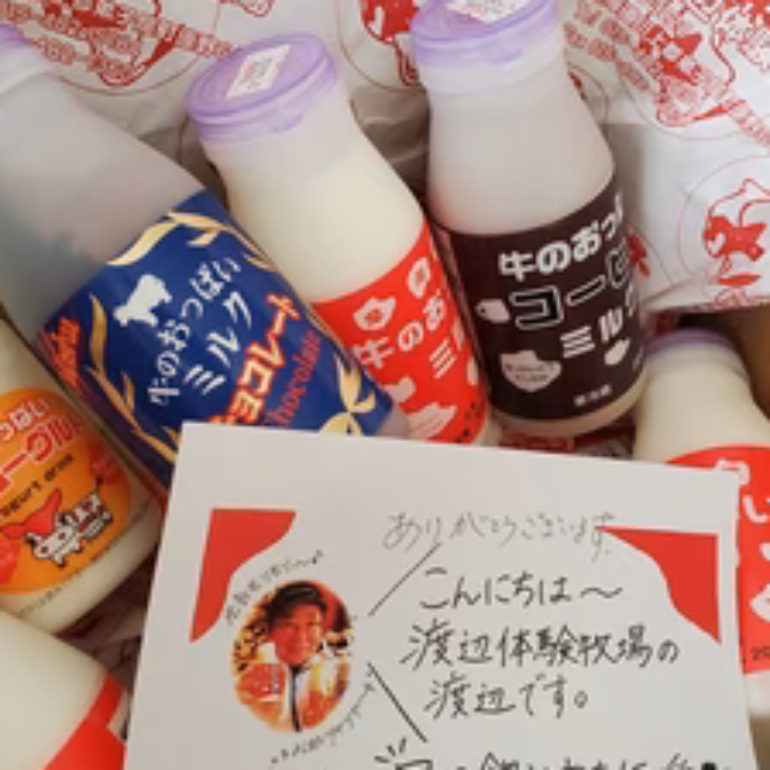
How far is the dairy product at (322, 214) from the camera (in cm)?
29.6
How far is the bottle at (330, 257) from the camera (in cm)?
29.6
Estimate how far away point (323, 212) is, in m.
0.268
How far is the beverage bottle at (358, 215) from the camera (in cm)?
29.6
